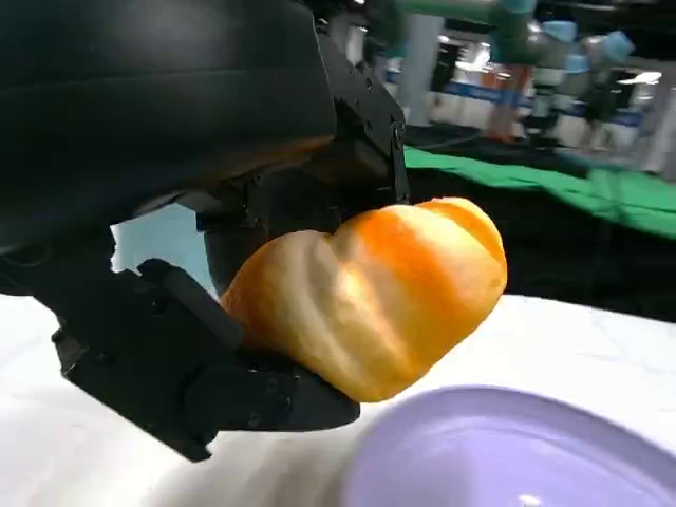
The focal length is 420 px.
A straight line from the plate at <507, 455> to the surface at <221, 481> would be 0.15 meters long.
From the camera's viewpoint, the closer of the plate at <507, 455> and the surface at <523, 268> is the plate at <507, 455>.
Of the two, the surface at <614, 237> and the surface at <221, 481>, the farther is the surface at <614, 237>.
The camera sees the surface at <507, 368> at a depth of 0.32 meters.
